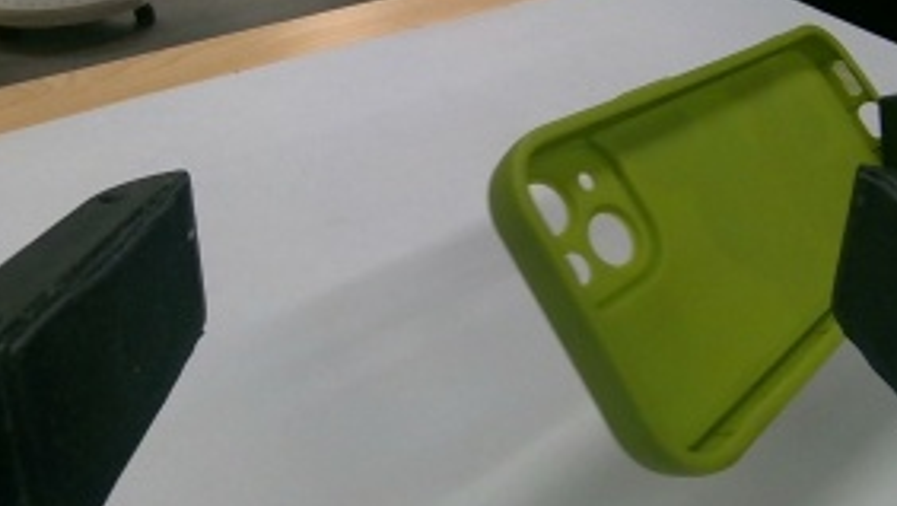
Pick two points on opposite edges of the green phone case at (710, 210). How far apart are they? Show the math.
Physical size ≈ 7.6 cm
Opposite edges: (649, 87), (799, 386)
Apparent size = sqrt((799 - 649)^2 + (386 - 87)^2) = 335 px
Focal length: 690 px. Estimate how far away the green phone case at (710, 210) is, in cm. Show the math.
Depth = focal length * physical size / apparent size = 690 * 7.6 / 335 = 15.7 cm
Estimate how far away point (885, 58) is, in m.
0.446
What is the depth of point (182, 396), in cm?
24.7
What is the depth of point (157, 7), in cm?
194.1
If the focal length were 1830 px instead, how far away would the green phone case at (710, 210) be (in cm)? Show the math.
Depth = focal length * physical size / apparent size = 1830 * 7.6 / 335 = 41.5 cm
